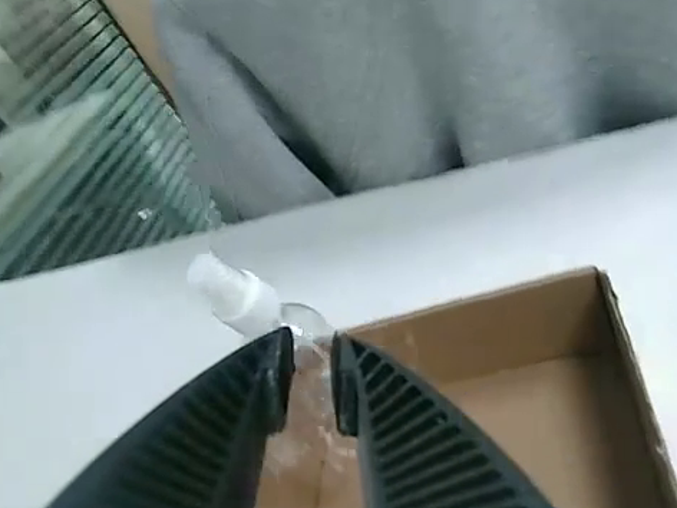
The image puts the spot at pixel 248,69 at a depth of 432 mm.
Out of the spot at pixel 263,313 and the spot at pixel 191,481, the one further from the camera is the spot at pixel 263,313.
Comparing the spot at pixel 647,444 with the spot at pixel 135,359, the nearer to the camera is the spot at pixel 647,444.
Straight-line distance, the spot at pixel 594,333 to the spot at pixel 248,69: 274 mm.
